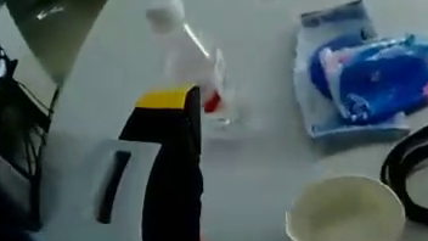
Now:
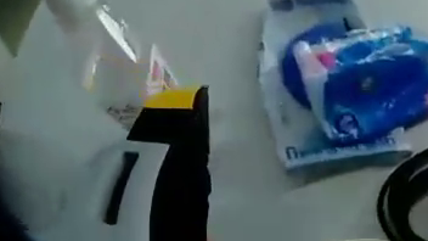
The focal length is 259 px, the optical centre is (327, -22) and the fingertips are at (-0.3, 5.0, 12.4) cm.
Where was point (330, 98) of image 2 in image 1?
[344, 87]
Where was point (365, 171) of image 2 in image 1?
[372, 146]
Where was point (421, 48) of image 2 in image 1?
[420, 49]
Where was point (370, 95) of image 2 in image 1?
[377, 86]
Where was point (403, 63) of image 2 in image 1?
[404, 62]
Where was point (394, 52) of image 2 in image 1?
[396, 53]
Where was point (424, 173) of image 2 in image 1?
[422, 148]
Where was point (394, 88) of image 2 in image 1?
[397, 81]
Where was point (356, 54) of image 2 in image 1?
[366, 54]
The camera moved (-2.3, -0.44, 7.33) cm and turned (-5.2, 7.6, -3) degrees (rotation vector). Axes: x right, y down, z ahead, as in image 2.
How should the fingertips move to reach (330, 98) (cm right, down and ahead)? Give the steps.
Same point in image 1: (344, 87)
Lens distortion: large, but it mostly cancels out here
Corrected for the turn = (344, 87) rotated by (5.2, -7.6, 3) degrees = (305, 60)
Shift in y = 60 - 98 = -38 px
Pixels from centre = 60 - (-22) = 82 px
Depth = (focal length · move down - pixels from centre · move ahead) / shift = (259 · (-0.44) - 82 · 7.33) / (-38) = (-113.96 - 601.06) / (-38) = -715.02 / (-38) = 18.8 cm
Right of the camera ≈ 0.3 cm
Down from the camera ≈ 9.4 cm
Offset = (right, down, depth) - fingertips = (0.3, 9.4, 18.8) - (-0.3, 5.0, 12.4) = (0.6, 4.4, 6.4) cm
If I closed now, would that point be between the fingertips? no
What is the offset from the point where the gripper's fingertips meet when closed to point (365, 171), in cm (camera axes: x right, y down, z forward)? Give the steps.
Same point in image 1: (372, 146)
Lens distortion: too large to triangulate
Depth ≈ 16.6 cm
Right of the camera ≈ 3.1 cm
Down from the camera ≈ 15.6 cm
Offset = (right, down, depth) - fingertips = (3.1, 15.6, 16.6) - (-0.3, 5.0, 12.4) = (3.4, 10.6, 4.2) cm
If I closed now, would that point be between the fingertips? no
